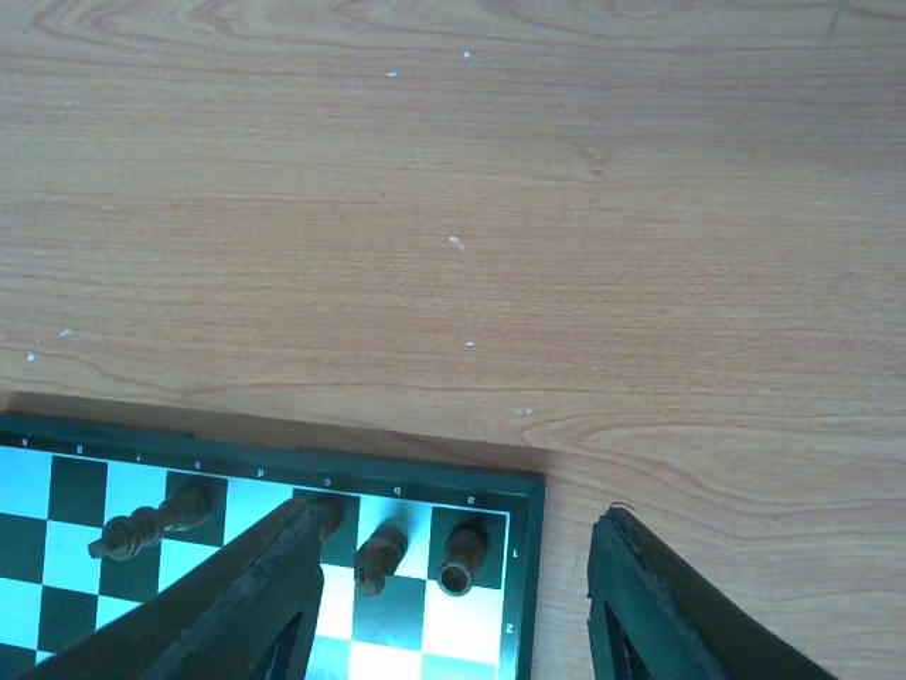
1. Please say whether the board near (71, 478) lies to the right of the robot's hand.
nope
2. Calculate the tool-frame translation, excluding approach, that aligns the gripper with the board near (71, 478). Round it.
left: 19 cm and down: 10 cm
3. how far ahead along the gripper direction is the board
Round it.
about 13 cm
